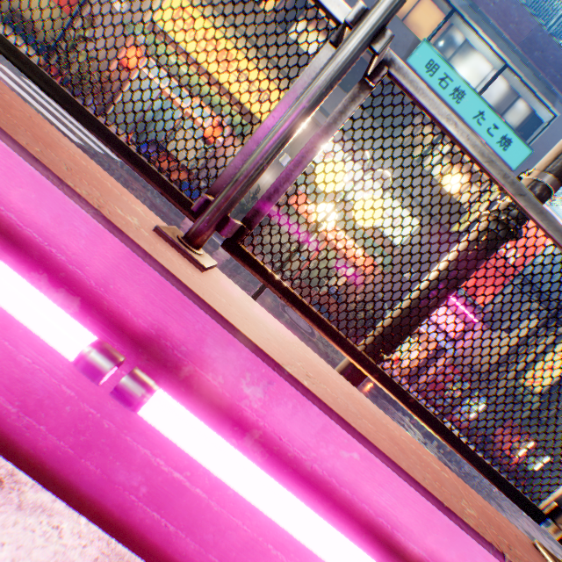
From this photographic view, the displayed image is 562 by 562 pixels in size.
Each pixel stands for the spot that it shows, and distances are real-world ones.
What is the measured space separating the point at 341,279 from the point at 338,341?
1199 cm

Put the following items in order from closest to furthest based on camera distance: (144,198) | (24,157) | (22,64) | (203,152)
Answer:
1. (24,157)
2. (22,64)
3. (144,198)
4. (203,152)

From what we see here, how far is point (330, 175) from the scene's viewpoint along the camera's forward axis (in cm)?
236

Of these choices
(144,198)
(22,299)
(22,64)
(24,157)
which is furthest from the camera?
(144,198)

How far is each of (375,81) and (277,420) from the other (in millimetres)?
1467

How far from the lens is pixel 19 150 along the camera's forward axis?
88 cm

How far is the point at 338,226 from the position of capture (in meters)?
10.5

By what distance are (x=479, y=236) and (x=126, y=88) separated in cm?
1372

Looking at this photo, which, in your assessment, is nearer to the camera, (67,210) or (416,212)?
(67,210)

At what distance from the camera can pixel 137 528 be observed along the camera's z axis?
3.51ft

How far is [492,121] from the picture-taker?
10.4m

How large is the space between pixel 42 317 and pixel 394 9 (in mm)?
1560

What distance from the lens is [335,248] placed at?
4.65ft

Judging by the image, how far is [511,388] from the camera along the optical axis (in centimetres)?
1391

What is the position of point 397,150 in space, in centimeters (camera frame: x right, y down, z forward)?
(444, -498, 1073)

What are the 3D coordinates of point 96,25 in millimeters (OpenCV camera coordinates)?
(-6563, -9088, 9977)

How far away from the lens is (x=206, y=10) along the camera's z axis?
33.3 ft

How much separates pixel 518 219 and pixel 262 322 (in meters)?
1.34

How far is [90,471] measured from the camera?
3.40 ft

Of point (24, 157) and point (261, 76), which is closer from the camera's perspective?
point (24, 157)

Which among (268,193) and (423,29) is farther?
(423,29)

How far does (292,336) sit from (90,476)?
95cm

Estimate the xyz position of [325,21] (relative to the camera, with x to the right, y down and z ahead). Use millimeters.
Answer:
(1685, -9862, 10680)
